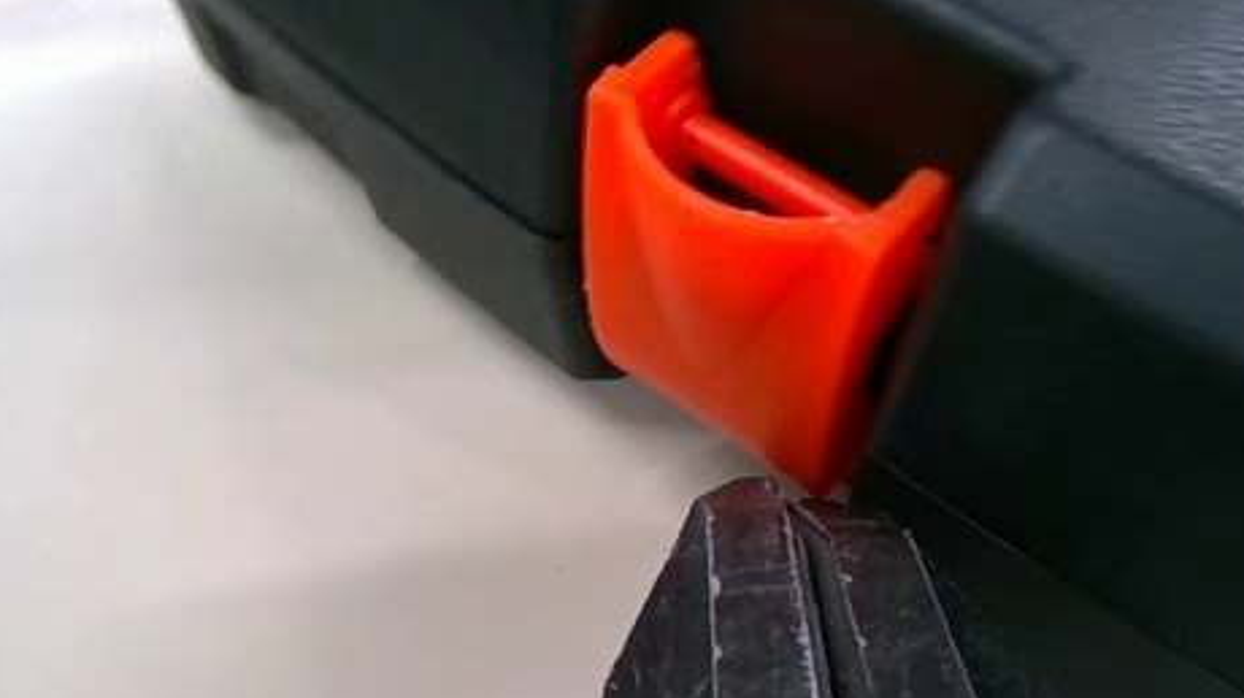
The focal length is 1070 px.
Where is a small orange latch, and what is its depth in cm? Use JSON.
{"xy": [750, 307], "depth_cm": 8.1}
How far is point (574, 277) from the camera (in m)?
0.105
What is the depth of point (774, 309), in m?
0.080
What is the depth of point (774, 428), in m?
0.091
